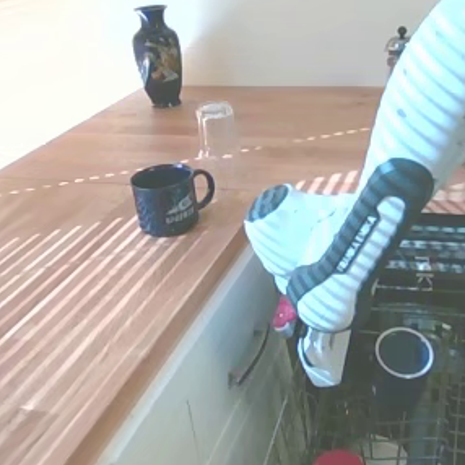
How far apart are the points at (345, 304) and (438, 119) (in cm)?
23.5
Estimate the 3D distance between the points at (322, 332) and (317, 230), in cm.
16.0
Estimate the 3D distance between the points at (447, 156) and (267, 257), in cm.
29.0
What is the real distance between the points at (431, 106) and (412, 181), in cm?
7.6
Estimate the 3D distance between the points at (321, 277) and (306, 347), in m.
0.169
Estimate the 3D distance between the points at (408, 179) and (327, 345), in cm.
33.2
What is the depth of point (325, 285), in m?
0.718
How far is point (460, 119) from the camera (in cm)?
63.1
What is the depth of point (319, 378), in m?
0.862
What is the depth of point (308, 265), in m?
0.739
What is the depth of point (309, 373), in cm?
86.3
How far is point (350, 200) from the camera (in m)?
0.809
